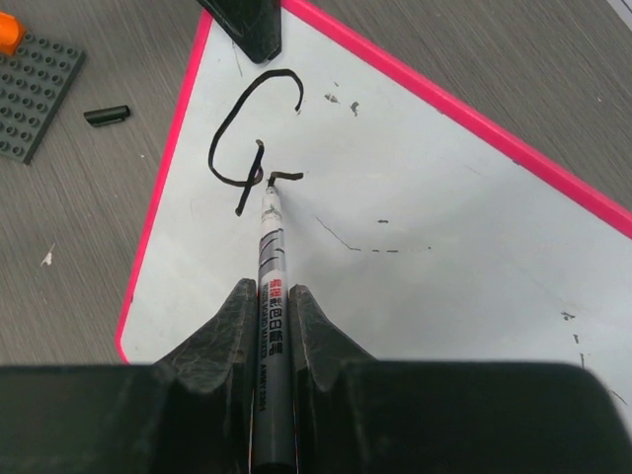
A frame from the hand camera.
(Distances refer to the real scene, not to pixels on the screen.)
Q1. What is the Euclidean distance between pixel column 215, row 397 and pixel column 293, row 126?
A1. 14.4 centimeters

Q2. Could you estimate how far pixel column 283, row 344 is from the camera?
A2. 11.5 centimeters

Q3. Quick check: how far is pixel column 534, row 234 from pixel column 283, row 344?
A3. 10.0 centimeters

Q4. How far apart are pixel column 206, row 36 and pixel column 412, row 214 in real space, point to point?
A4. 11.3 centimeters

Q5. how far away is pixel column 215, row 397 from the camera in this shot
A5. 5.1 centimeters

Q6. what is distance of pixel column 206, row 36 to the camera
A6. 17.6 centimeters

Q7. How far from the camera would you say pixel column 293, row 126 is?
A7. 17.9 centimeters

